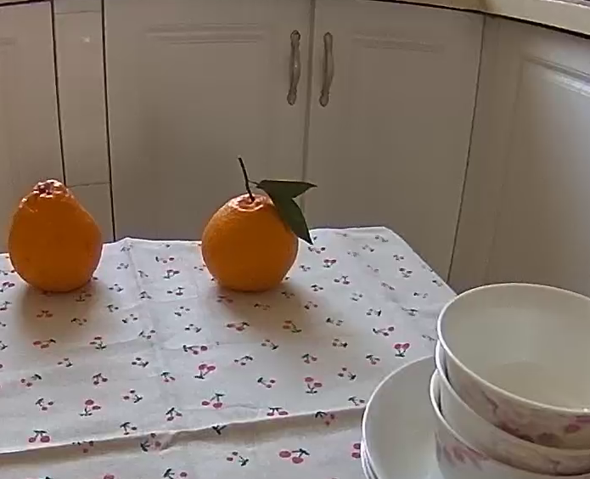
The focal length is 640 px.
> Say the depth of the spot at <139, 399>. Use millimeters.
391
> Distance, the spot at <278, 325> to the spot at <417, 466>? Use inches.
7.4
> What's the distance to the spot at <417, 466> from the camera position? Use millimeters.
334
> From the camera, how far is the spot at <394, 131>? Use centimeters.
127.7
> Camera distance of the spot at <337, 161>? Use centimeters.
127.3
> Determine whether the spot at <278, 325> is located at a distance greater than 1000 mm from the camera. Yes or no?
No
